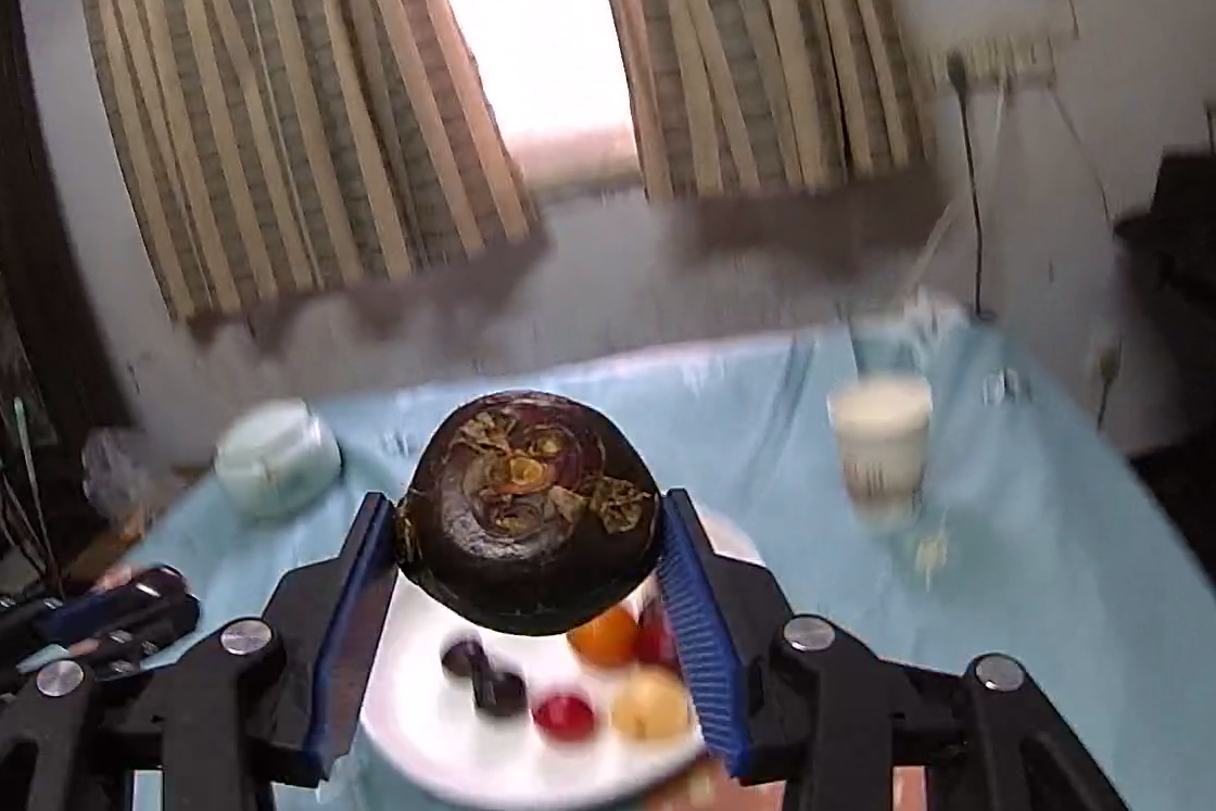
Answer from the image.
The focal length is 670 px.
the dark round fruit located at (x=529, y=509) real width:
0.045 m.
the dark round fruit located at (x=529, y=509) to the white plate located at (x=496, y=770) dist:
0.288 m.
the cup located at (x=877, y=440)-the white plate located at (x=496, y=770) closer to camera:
The white plate.
